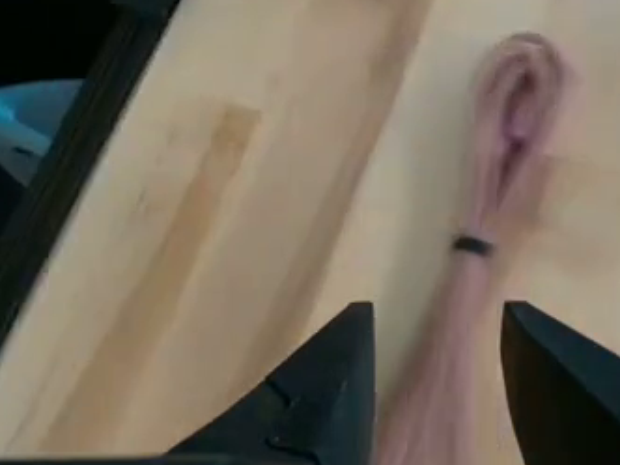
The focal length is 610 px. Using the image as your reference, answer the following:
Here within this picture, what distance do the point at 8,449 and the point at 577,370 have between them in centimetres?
19.9

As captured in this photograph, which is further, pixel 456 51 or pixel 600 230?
pixel 456 51

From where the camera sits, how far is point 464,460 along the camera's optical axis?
170 millimetres

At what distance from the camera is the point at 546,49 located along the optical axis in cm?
18.1

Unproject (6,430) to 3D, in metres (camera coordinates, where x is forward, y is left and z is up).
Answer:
(0.214, 0.099, -0.065)

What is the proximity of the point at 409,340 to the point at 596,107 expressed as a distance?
0.317ft

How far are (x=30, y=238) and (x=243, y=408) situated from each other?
18.5cm

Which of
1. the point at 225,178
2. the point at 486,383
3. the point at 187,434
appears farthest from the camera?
the point at 225,178

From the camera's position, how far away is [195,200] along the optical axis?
21.7 centimetres

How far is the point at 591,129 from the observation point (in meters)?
0.184

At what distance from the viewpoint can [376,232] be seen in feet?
0.642

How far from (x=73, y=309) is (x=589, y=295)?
0.558 feet

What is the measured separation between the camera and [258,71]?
0.225 meters

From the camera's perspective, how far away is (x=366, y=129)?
0.677 feet

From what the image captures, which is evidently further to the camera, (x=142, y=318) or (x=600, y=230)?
(x=142, y=318)

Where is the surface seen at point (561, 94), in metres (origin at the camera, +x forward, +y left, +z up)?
(0.186, -0.081, 0.045)

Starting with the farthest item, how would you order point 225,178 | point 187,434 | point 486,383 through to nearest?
point 225,178, point 187,434, point 486,383

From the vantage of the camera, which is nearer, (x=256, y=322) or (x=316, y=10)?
(x=256, y=322)

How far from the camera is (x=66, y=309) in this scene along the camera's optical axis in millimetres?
220

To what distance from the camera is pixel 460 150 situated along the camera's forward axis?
19.5cm

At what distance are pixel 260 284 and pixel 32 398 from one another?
3.37 inches

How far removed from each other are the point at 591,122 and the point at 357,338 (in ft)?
0.453

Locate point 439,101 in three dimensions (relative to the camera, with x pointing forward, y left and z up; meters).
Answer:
(0.202, -0.045, 0.045)
